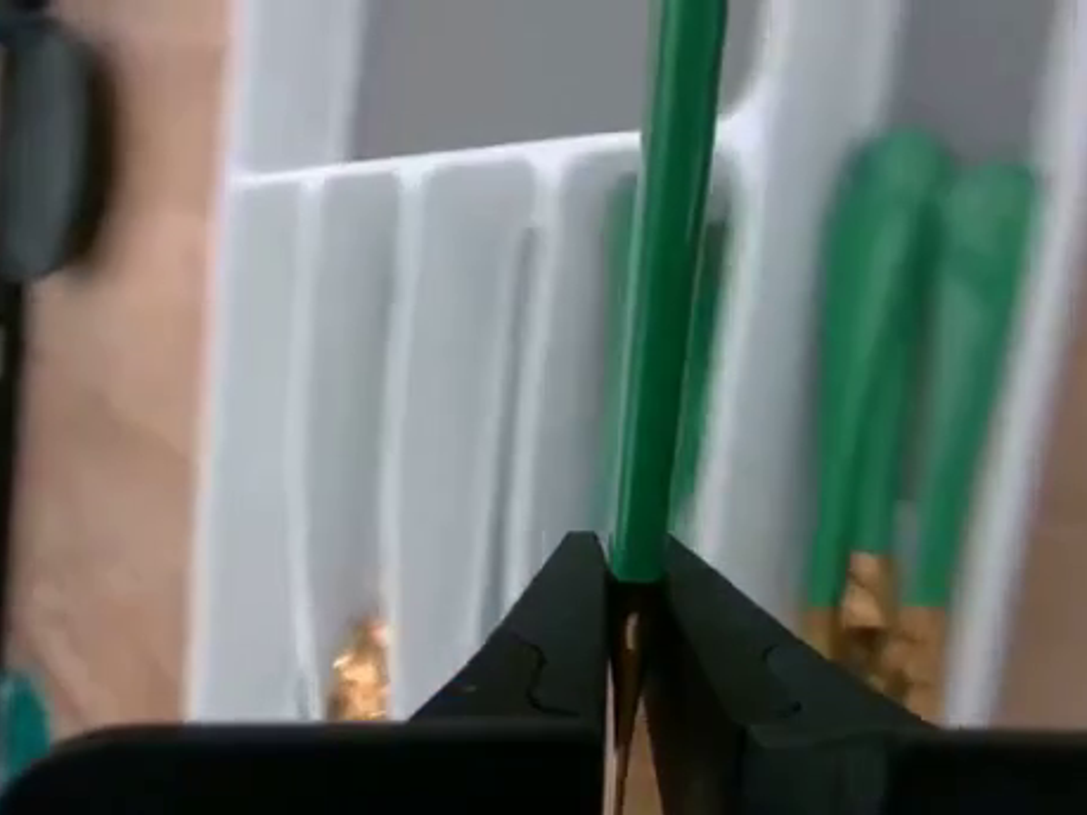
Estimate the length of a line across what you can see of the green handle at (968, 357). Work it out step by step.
Physical size ≈ 9.5 cm
Edge pixels: (937, 606), (992, 167)
Size in the image = √((992 - 937)² + (606 - 167)²) = 442 px
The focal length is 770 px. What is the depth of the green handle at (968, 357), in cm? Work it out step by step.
Distance = focal length · physical size / size in the image = 770 · 9.5 / 442 = 16.5 cm
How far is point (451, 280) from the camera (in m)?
0.26
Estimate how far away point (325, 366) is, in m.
0.30
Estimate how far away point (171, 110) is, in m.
0.47
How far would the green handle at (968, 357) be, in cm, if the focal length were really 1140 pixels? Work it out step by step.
Distance = focal length · physical size / size in the image = 1140 · 9.5 / 442 = 24.5 cm
